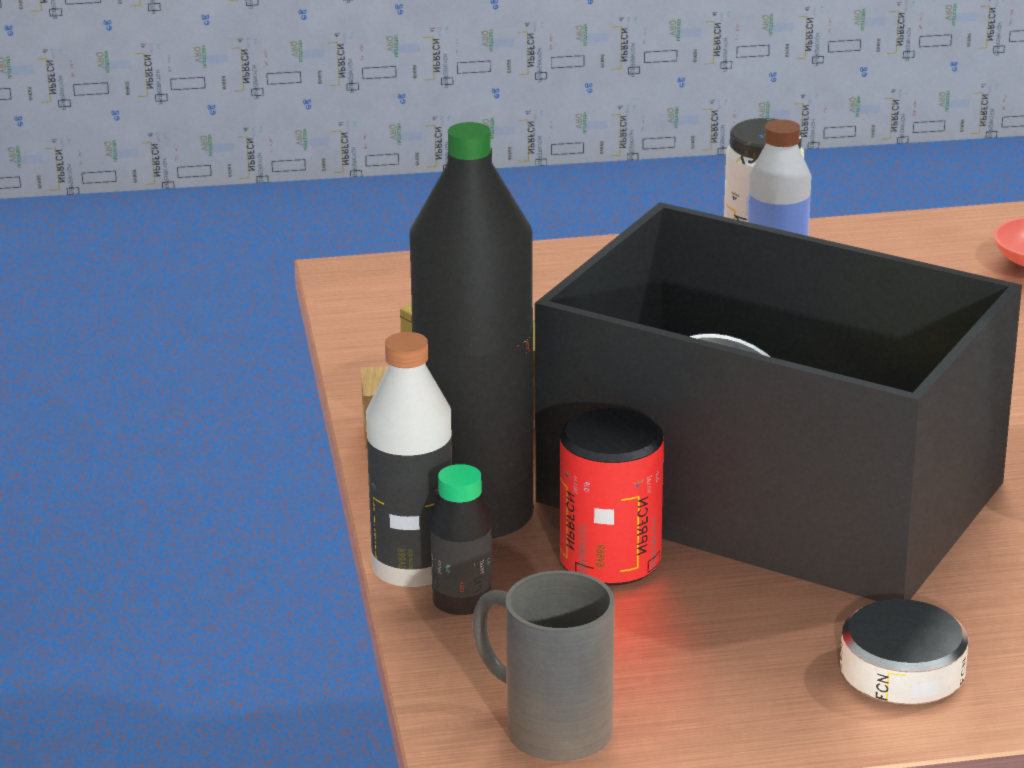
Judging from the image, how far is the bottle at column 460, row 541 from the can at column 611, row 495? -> about 0.11 m
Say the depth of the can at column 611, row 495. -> about 1.85 m
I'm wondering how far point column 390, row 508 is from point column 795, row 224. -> about 0.56 m
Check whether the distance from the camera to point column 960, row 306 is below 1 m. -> no
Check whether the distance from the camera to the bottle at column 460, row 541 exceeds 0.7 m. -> yes
